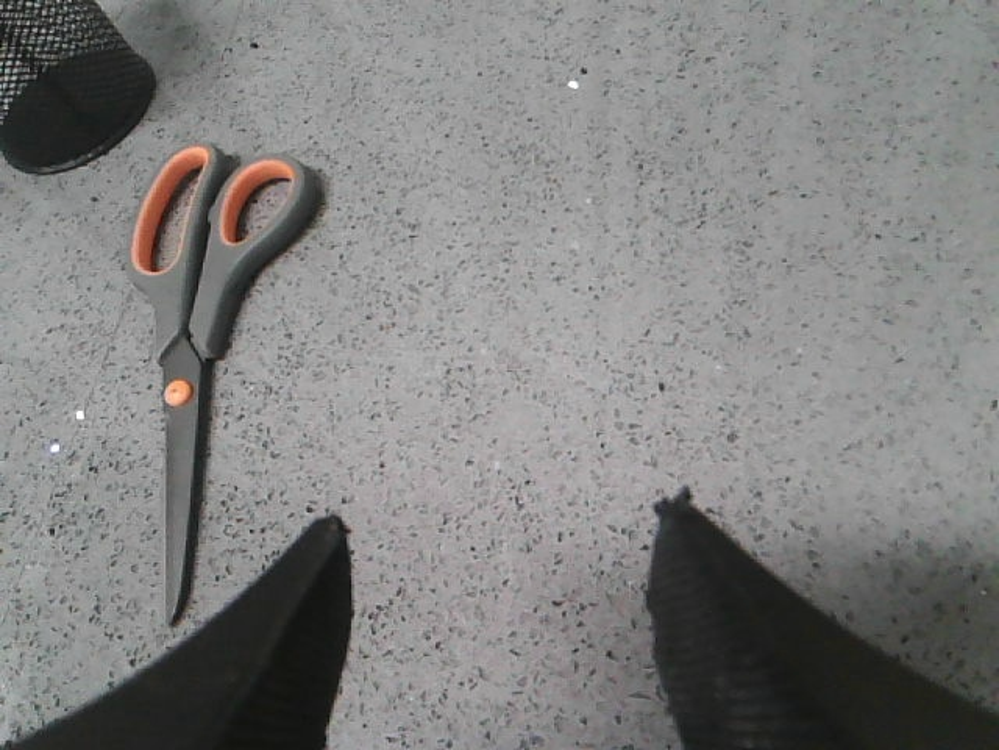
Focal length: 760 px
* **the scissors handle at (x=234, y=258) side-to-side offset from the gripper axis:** Left: 10.5 cm
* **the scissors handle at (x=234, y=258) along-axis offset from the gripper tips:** 20.1 cm
